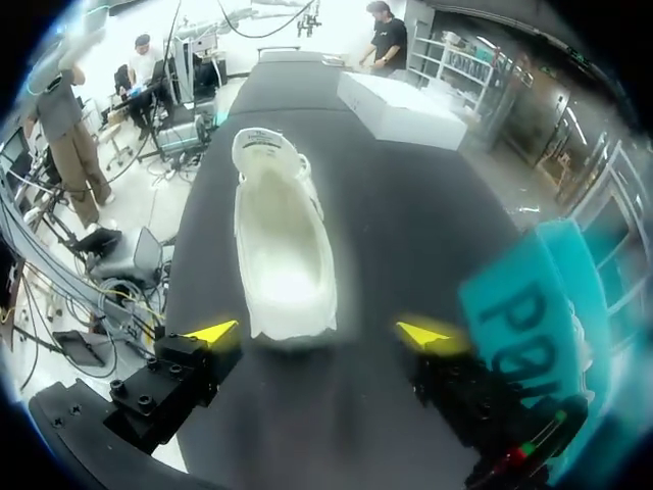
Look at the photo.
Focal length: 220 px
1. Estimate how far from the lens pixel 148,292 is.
0.794 metres
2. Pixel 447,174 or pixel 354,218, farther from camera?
pixel 447,174
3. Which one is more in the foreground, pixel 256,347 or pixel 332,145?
pixel 256,347
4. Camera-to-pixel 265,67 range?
0.980 metres
